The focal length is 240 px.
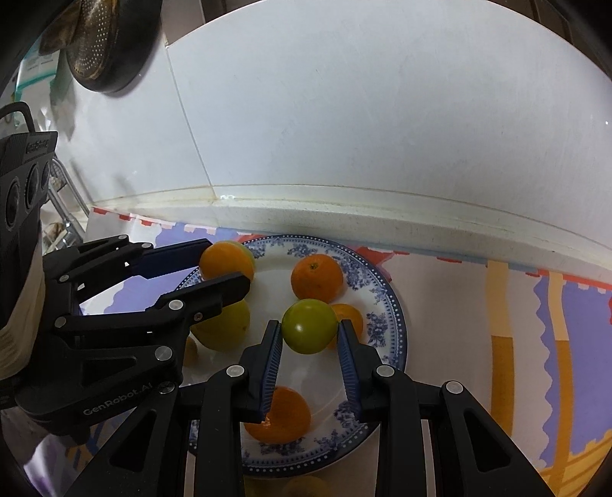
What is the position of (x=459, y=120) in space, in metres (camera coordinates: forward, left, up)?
(0.124, -0.111, 0.105)

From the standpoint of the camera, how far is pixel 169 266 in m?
0.14

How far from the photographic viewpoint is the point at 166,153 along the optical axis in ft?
0.78

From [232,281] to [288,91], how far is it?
153 millimetres

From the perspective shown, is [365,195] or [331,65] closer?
[331,65]

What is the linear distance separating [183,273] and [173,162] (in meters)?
0.14

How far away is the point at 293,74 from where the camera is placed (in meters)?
0.14

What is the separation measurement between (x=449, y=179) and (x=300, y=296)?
0.16 metres

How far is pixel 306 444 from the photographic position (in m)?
0.11

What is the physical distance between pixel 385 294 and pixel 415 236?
6.5cm

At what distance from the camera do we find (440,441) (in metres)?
0.05

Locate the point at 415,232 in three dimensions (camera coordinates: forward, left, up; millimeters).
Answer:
(197, -96, 28)

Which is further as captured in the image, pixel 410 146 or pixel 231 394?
pixel 410 146

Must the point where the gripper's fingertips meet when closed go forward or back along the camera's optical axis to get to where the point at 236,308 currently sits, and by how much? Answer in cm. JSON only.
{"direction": "forward", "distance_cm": 3.2}

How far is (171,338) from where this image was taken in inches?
3.21

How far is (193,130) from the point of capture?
7.97 inches

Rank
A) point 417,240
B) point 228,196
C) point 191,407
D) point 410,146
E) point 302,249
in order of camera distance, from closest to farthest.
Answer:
1. point 191,407
2. point 410,146
3. point 417,240
4. point 302,249
5. point 228,196

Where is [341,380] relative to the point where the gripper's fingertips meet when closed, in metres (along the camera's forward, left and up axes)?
(0.017, -0.021, -0.044)

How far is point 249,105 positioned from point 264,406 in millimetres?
217

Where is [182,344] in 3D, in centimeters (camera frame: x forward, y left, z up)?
(8.3, 5.2, -3.3)

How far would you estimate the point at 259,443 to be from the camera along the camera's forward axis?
0.12 meters

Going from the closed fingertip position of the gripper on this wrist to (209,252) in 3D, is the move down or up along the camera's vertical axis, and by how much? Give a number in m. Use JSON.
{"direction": "up", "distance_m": 0.045}

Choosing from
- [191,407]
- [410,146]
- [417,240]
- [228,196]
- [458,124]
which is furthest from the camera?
[228,196]

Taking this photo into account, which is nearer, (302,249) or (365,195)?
(365,195)

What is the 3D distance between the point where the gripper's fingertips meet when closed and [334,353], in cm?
4.8

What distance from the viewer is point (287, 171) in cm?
21.4

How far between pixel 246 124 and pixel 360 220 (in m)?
0.14
